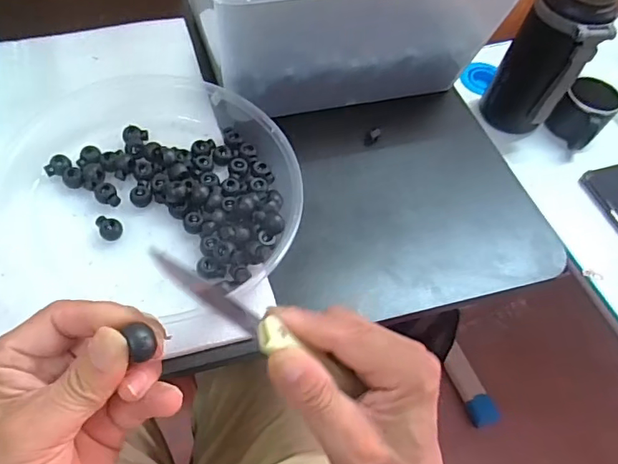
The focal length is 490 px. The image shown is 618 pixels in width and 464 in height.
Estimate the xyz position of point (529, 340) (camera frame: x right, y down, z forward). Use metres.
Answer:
(0.540, 0.275, 1.279)

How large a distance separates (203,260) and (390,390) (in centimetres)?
18.6

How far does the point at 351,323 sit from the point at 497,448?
136.8 centimetres

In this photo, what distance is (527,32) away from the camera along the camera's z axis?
588 mm

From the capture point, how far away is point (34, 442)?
18.5 centimetres

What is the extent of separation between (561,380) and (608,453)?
201 mm

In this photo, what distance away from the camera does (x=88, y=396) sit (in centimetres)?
19.8

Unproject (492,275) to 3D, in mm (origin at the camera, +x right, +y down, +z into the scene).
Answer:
(150, 37, 427)

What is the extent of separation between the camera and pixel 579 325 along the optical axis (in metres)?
1.186

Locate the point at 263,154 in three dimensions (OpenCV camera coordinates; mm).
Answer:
(-42, -66, 436)

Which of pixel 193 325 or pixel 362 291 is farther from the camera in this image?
pixel 362 291

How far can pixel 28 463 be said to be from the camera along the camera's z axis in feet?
0.603

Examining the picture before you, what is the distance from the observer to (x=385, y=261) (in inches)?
16.76

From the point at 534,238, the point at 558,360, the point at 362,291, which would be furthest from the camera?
the point at 558,360

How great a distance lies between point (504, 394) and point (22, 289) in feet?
4.298

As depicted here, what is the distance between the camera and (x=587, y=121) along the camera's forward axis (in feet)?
2.072

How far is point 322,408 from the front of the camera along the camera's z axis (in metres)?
0.233

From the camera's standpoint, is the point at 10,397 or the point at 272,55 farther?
the point at 272,55

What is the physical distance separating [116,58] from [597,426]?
4.296ft

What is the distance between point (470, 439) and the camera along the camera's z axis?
143.3cm

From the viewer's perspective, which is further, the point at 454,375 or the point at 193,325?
the point at 454,375

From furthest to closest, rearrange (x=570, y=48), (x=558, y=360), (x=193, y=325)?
(x=558, y=360) > (x=570, y=48) > (x=193, y=325)

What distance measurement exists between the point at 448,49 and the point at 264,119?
0.193m
